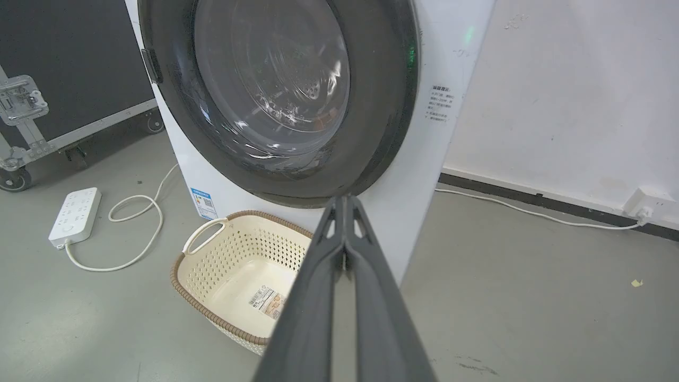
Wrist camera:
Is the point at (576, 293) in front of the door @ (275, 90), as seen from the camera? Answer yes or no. no
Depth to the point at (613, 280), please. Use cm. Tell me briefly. The point at (613, 280) sits 67.7 centimetres from the camera.
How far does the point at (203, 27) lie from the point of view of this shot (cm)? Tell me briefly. Measured from the camera, the point at (203, 27) is 43.5 centimetres away.
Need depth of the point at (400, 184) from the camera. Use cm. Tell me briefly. Seen from the camera, the point at (400, 184) lies at a depth of 44.3 centimetres.
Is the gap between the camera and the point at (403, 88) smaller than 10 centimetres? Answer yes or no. no
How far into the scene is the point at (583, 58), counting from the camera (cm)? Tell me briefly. The point at (583, 58) is at a depth of 65.3 centimetres.
